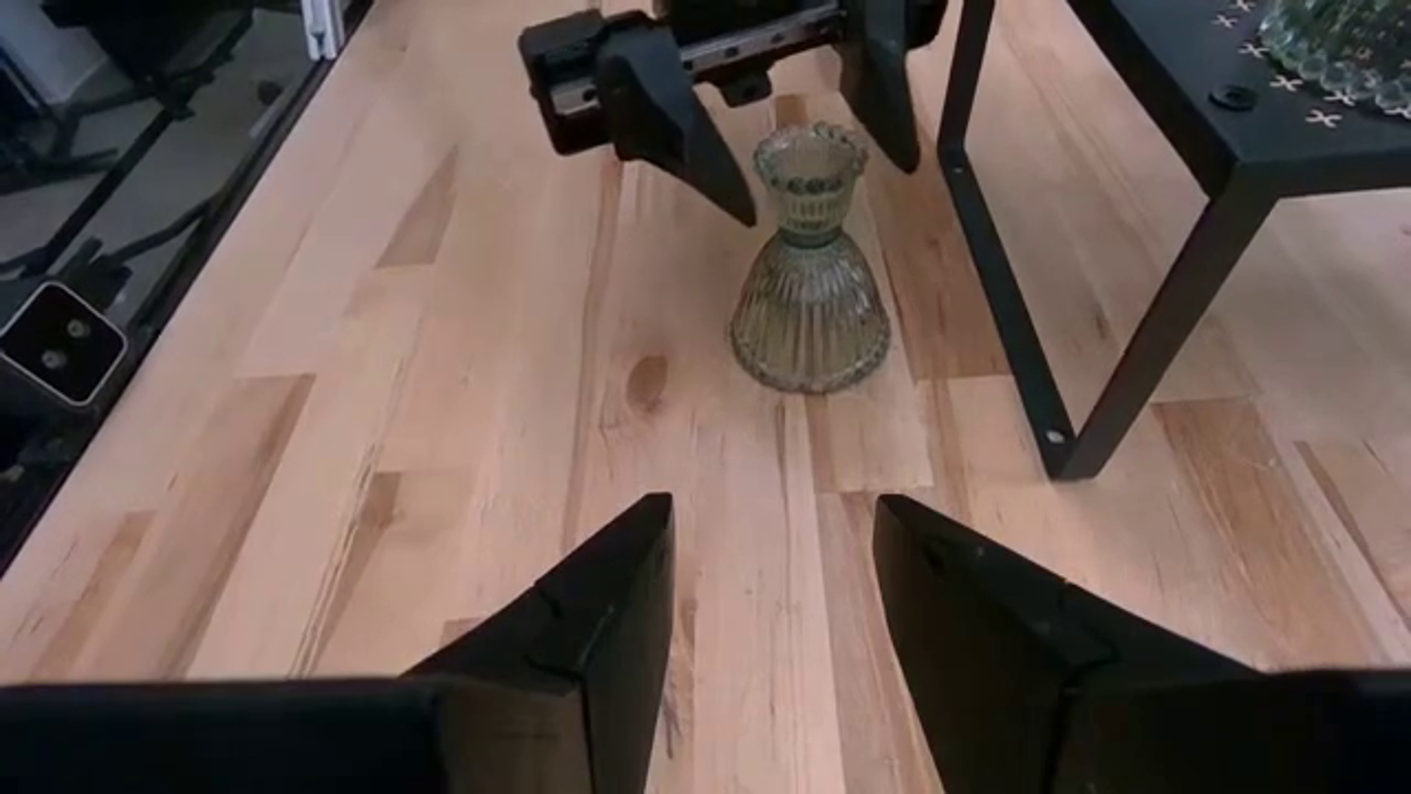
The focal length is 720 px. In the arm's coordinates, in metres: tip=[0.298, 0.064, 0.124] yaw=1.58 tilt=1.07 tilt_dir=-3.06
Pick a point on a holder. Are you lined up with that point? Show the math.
Holder: pixel (808, 279)
Where the gripper would land, going straight down: (813, 760)
Error right in the image: about 0.013 m
Error up in the image: about 0.158 m
Image right, in the arm's axes = (cos(yaw), sin(yaw)) = (cos(1.58), sin(1.58)) = (-0.009, 1.000)
Image up, in the arm's axes = (-sin(yaw), cos(yaw)) = (-1.000, -0.009)
Move = error right * image right + error up * image up = 0.013 * (-0.009, 1.000) + 0.158 * (-1.000, -0.009) = (-0.158, 0.012) m
Goal = tip + move = (0.298, 0.064) + (-0.158, 0.012) = (0.140, 0.076) m
Distance to move = sqrt((-0.158)^2 + 0.012^2) = 0.158 m
Lined up (within 0.02 m)? 0.158 >= 0.02, so no
